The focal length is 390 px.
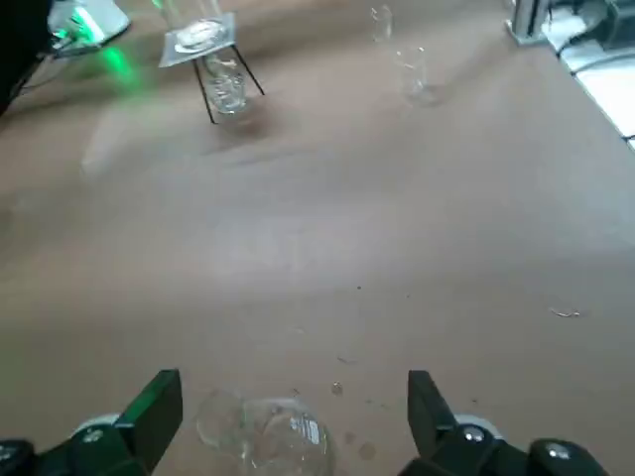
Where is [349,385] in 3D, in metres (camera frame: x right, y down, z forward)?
(0.031, 0.147, 0.386)

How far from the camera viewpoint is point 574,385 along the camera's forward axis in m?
0.341

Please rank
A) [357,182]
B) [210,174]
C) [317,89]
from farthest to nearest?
[317,89] → [210,174] → [357,182]

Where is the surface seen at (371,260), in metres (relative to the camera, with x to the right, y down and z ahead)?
(0.064, 0.025, 0.465)

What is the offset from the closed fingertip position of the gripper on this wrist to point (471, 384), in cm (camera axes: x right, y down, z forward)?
(15.3, 8.2, 20.5)

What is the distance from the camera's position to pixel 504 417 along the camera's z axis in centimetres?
33.9

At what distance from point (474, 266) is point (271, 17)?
32.02 inches

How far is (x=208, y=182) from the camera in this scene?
618 millimetres

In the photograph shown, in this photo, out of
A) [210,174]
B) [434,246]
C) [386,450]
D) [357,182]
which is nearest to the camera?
[386,450]

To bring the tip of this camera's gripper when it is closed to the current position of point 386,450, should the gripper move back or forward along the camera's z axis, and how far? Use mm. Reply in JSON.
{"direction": "forward", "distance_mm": 189}

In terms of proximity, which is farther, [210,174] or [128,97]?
[128,97]

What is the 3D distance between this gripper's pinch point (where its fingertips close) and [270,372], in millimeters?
274

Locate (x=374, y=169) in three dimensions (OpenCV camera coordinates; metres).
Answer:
(0.080, -0.102, 0.553)

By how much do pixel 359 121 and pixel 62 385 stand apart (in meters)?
0.551

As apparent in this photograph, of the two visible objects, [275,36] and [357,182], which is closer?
[357,182]

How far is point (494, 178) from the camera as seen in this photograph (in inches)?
19.51

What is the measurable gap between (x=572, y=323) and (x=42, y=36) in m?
1.437

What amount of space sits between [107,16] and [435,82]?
3.100 ft

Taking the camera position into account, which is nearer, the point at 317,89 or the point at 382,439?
the point at 382,439

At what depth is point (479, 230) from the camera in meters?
0.455

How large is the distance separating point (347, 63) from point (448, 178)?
0.356m

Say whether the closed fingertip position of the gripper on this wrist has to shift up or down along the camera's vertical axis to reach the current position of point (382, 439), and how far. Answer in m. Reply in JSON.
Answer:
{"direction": "down", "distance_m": 0.129}

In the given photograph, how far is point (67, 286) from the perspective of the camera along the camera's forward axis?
0.555 metres

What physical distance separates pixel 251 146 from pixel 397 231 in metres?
0.307

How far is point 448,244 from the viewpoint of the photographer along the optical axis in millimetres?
454

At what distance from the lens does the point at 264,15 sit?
946 millimetres

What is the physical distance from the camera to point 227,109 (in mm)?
719
